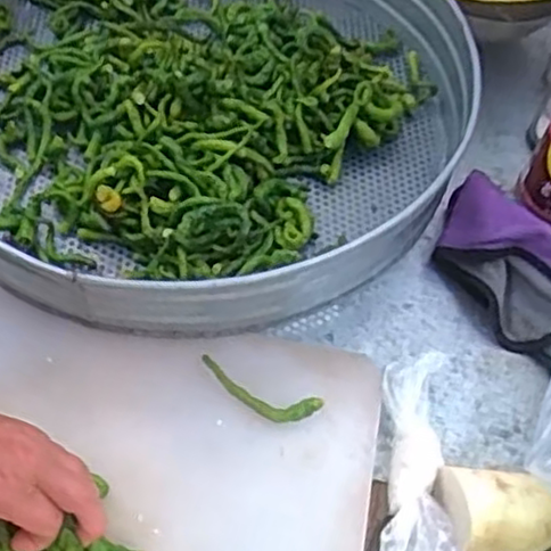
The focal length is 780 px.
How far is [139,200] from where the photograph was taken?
0.638 m

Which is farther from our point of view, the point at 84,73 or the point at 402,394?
the point at 84,73

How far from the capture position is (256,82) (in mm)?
746

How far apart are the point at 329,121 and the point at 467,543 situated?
1.235 feet

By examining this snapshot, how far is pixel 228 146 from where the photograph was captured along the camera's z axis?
0.669 m

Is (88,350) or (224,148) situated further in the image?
(224,148)

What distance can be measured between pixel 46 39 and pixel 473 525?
605 mm

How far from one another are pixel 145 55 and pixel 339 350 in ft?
1.176

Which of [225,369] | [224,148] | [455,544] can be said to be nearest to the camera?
[455,544]

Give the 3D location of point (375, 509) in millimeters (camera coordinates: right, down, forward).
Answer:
(70, 168, 558)

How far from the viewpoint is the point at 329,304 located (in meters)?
0.633

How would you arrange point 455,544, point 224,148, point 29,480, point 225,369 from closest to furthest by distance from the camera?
point 29,480, point 455,544, point 225,369, point 224,148

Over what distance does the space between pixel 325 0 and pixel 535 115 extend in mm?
263

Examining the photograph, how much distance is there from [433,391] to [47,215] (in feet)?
1.147

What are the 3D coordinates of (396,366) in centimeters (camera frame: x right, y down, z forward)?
(9.1, 6.9, 59.9)

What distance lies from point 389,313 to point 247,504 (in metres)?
0.211

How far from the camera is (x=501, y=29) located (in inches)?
31.82

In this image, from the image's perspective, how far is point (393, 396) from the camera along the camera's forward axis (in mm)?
587

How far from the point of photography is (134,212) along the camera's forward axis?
0.631m

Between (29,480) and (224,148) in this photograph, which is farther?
(224,148)

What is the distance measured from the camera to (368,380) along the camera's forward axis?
586 millimetres

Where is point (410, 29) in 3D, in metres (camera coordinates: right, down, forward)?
(0.133, -0.246, 0.815)

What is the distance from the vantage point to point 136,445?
1.789 feet
